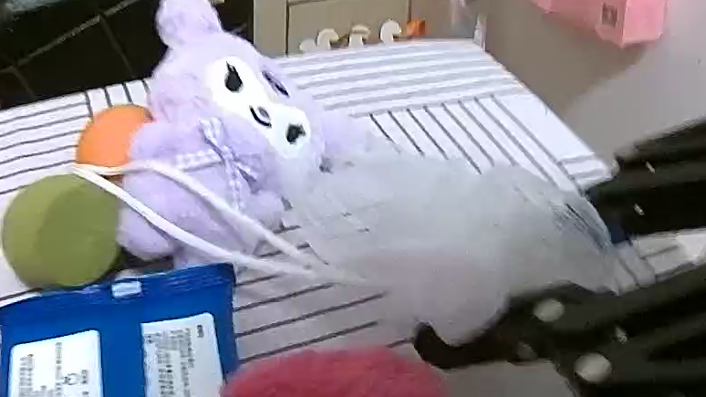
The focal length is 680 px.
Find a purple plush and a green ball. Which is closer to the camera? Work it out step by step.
Purple plush: pixel (225, 118), depth ≈ 23.3 cm
Green ball: pixel (57, 229), depth ≈ 20.7 cm
Depths: 20.7 < 23.3
Answer: green ball
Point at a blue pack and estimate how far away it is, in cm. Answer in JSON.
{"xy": [119, 364], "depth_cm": 19.3}
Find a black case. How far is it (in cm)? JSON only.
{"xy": [73, 26], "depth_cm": 70.2}
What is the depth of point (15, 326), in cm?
20.4
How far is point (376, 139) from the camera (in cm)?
29.9
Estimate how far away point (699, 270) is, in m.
0.137
